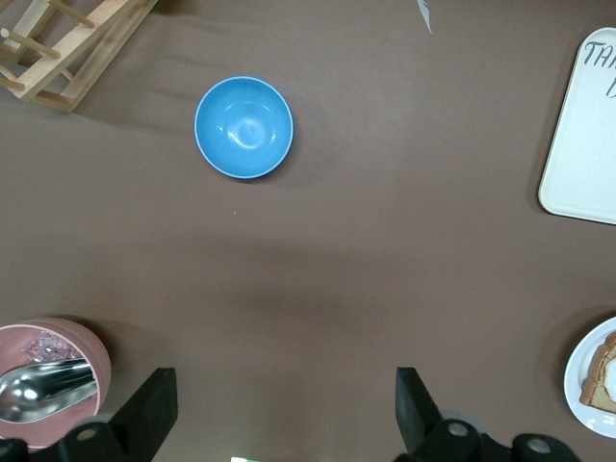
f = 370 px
my fingertips and the blue bowl near (243, 119): how far apart, in cm?
Answer:
44.5
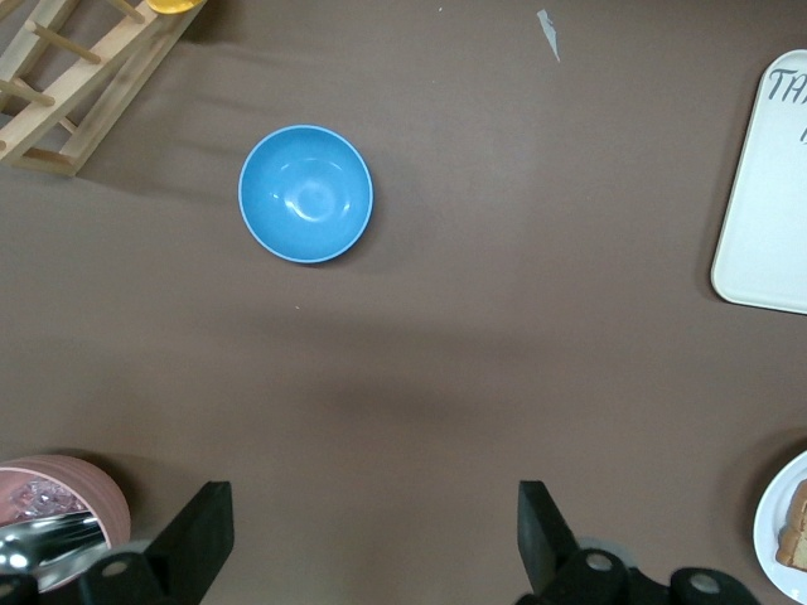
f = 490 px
my fingertips and the blue bowl near (304, 185): how far apart, in cm?
Answer:
41.5
